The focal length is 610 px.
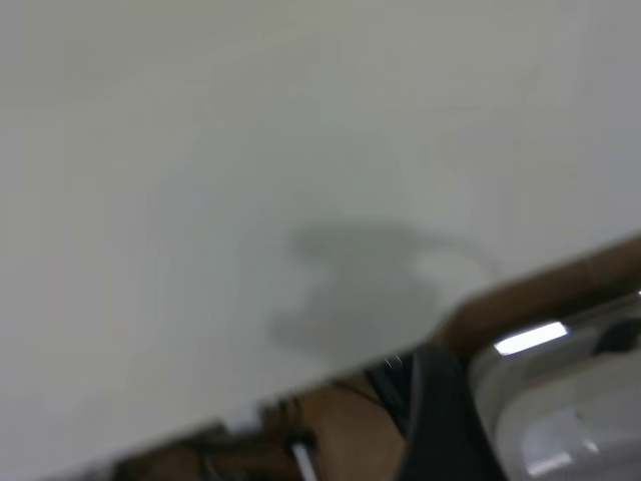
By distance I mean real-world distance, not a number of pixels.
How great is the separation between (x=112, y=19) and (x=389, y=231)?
0.977ft

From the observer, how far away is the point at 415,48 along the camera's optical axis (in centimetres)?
50.8

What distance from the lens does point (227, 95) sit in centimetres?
52.2

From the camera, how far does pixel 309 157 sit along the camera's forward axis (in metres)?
0.517

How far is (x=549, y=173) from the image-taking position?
0.500 m

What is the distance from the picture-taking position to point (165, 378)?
0.530 metres

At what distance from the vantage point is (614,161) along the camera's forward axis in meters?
0.496

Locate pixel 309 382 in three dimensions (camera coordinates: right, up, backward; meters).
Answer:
(-0.015, -0.114, -0.519)

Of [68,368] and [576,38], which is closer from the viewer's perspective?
[576,38]

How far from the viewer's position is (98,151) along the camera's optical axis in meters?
0.532

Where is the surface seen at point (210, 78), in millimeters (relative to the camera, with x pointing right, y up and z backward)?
(-99, 144, -523)

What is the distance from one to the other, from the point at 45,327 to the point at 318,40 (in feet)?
1.117

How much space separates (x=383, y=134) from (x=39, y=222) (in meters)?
0.306

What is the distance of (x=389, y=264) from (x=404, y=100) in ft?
0.447

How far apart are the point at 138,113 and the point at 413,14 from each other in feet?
0.804

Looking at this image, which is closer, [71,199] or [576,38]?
[576,38]

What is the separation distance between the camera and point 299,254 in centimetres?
51.8

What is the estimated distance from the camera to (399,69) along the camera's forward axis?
0.509 meters

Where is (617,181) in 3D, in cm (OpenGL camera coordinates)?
(23.2, 5.3, -49.6)

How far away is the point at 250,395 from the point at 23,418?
20.2 cm
